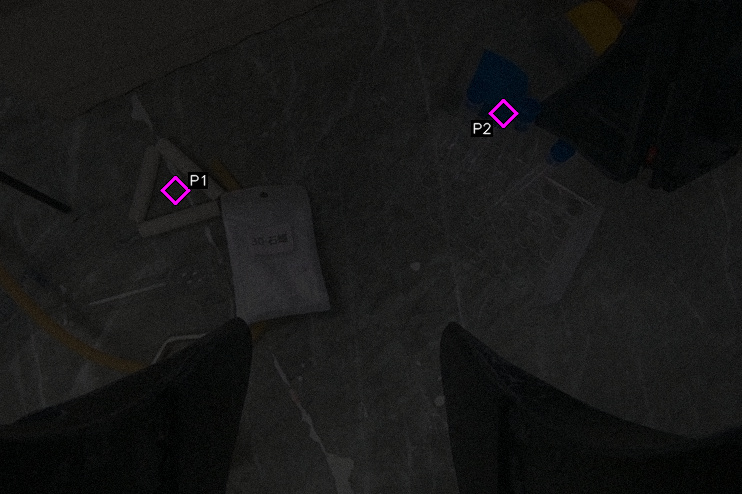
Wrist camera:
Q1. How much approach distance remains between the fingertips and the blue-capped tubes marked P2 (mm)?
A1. 177

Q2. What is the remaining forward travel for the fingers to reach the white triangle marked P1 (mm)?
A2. 178

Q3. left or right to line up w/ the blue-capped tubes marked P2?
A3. right

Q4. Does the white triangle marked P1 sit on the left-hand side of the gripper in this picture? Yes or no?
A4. yes

